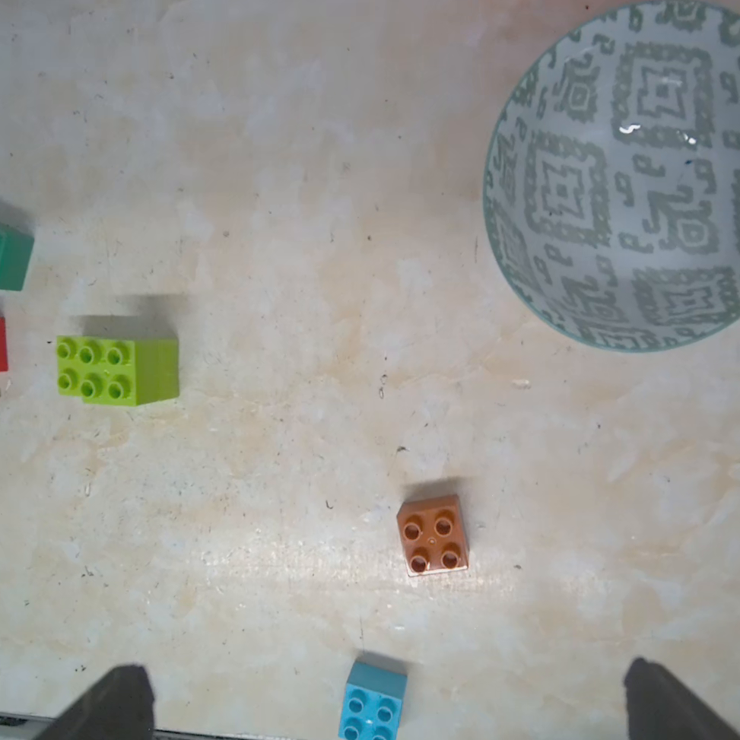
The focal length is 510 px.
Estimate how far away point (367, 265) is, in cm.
26.5
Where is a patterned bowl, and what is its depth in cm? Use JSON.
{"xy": [655, 161], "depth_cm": 21.7}
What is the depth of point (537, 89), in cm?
19.0
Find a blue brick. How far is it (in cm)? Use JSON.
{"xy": [376, 687], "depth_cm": 27.7}
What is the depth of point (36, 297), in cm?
30.8
